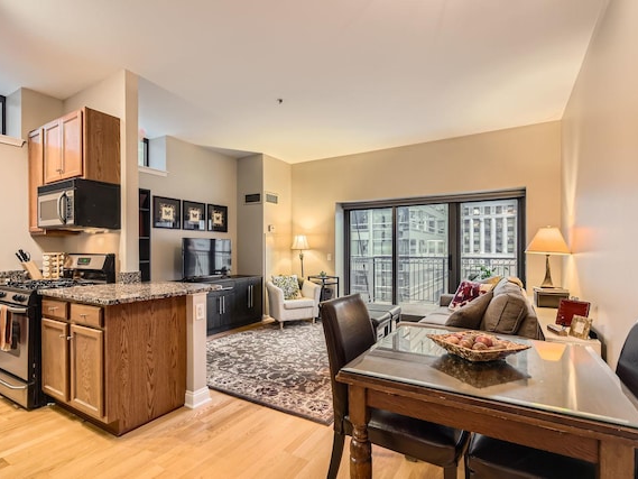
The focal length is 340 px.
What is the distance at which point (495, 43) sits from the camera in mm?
2710

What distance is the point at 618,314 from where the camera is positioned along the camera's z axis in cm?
200

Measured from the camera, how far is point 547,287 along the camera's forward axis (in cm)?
344

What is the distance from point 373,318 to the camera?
3667 mm

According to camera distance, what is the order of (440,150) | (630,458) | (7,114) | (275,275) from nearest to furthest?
(630,458), (7,114), (440,150), (275,275)

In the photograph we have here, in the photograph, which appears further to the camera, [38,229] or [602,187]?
[38,229]

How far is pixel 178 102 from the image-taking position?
12.6 ft

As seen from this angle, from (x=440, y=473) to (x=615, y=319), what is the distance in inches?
55.2

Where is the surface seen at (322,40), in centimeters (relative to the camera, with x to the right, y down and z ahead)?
(3, -158, 270)

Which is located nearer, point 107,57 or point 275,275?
point 107,57

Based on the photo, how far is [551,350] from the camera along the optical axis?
5.01ft

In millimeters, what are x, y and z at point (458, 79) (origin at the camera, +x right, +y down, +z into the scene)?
(1352, -1557, 3289)

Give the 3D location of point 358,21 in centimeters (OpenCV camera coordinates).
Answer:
(29, -159, 247)

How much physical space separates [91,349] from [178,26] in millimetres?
2377

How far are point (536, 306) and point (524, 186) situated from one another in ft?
6.26

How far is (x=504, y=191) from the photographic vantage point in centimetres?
479

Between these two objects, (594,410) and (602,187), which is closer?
(594,410)

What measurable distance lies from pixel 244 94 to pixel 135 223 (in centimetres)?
175

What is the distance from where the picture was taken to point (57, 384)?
250cm

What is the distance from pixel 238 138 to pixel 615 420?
196 inches

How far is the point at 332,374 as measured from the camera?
1706 mm

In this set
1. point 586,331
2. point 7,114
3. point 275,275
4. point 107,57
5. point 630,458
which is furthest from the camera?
point 275,275

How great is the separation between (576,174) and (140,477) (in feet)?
13.7
